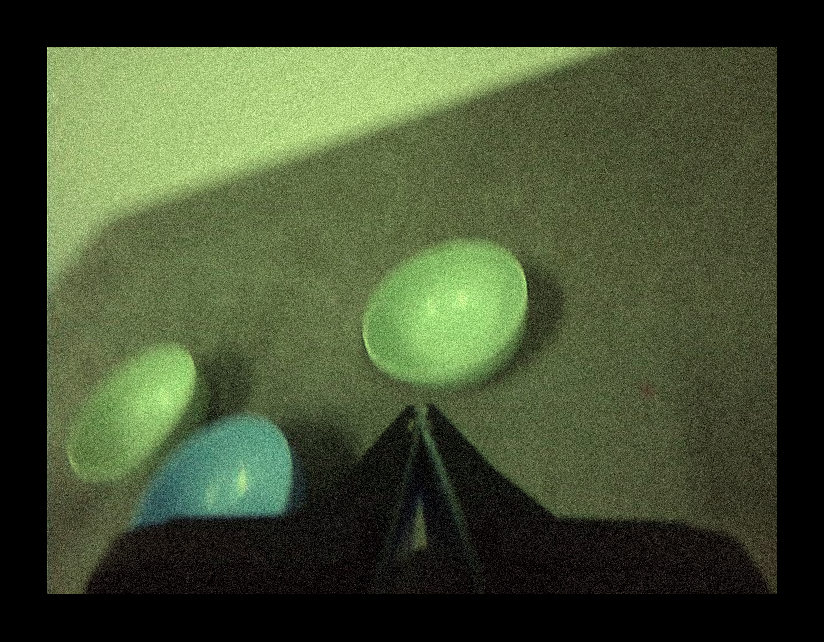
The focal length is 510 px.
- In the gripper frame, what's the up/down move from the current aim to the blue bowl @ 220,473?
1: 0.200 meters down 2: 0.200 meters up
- 1: 0.200 meters down
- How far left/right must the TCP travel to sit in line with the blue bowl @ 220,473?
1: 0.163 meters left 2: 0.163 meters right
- 1: 0.163 meters left
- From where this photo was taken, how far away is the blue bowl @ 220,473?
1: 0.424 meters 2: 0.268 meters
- 1: 0.424 meters
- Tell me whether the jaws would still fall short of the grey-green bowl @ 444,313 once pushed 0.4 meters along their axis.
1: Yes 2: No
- 2: No
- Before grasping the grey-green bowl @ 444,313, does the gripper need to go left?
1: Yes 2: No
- 2: No
